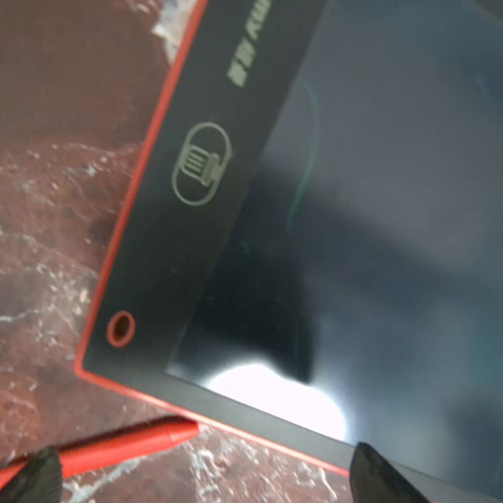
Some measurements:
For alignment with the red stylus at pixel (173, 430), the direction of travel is left.
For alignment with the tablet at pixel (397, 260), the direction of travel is right.
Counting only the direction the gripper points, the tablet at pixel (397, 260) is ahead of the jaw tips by 3 cm.
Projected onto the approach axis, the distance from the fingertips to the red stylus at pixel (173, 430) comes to 2 cm.
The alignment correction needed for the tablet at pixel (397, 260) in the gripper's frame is 6 cm right and 4 cm up.
